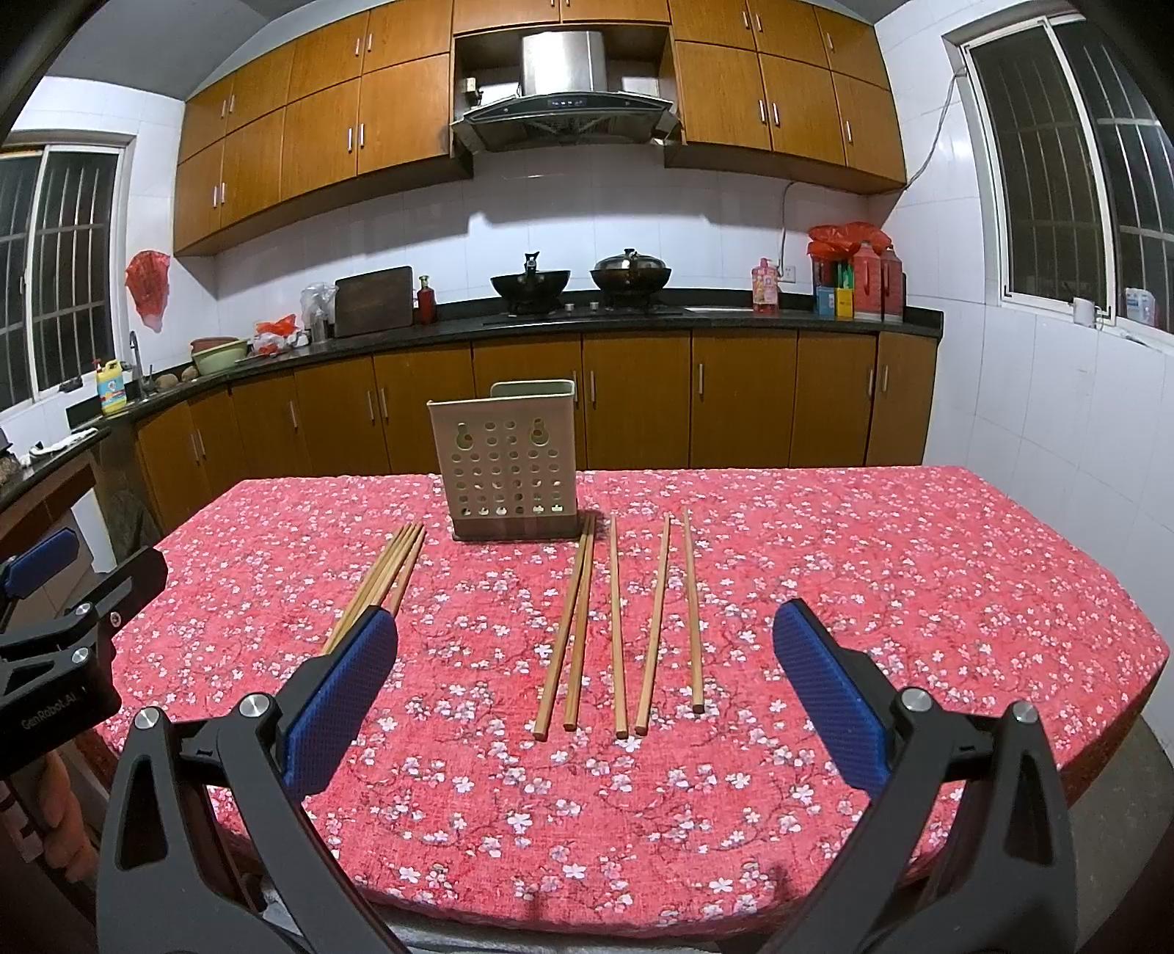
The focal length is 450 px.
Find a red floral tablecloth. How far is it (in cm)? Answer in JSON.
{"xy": [881, 573], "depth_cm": 34.6}
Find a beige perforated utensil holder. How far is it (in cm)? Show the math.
Location: (512, 467)
Endpoints: (501, 383), (507, 540)
Size in the image = √((507 - 501)² + (540 - 383)²) = 157 px
True size ≈ 15.8 cm
Distance = focal length × true size / size in the image = 450 × 15.8 / 157 = 45.3 cm
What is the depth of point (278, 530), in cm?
46.2
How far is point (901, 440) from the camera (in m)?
1.65
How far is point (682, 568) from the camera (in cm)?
38.8
